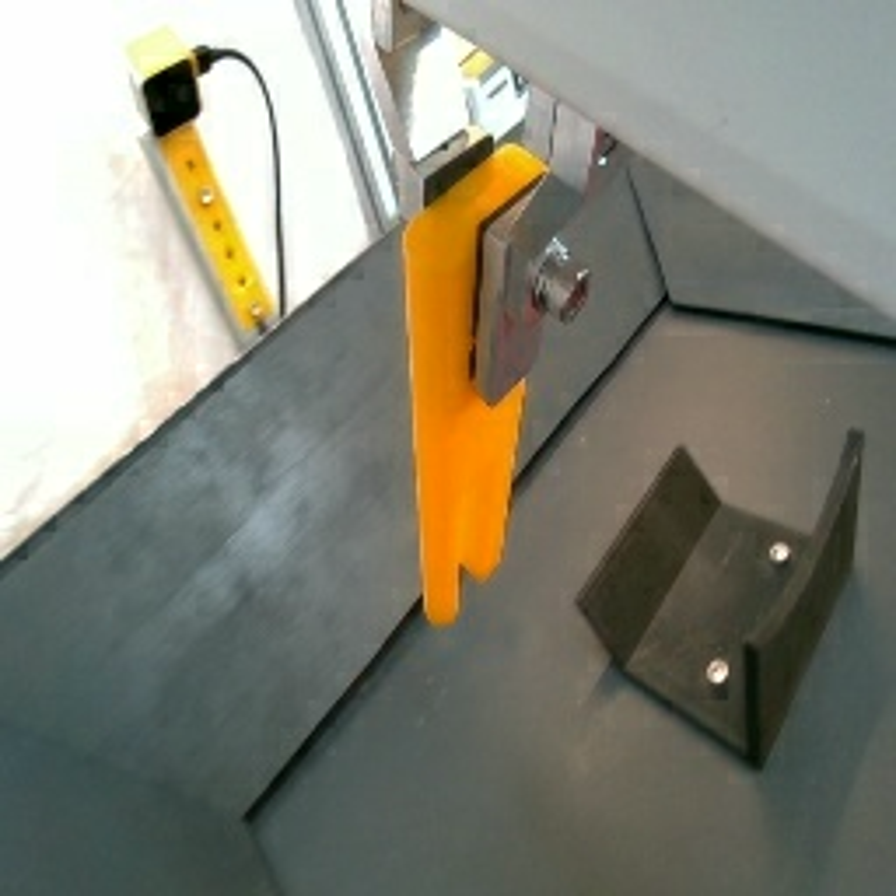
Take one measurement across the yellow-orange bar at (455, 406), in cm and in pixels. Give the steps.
True size ≈ 13.8 cm
Edges: (436, 621), (477, 168)
Size in pixels = √((477 - 436)² + (621 - 168)²) = 455 px
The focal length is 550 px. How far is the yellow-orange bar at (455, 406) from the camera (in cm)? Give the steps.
Distance = focal length · true size / size in pixels = 550 · 13.8 / 455 = 16.7 cm
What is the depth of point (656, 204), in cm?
55.6
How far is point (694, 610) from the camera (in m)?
0.329
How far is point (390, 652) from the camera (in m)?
0.405
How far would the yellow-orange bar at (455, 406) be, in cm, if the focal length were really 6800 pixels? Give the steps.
Distance = focal length · true size / size in pixels = 6800 · 13.8 / 455 = 206.2 cm
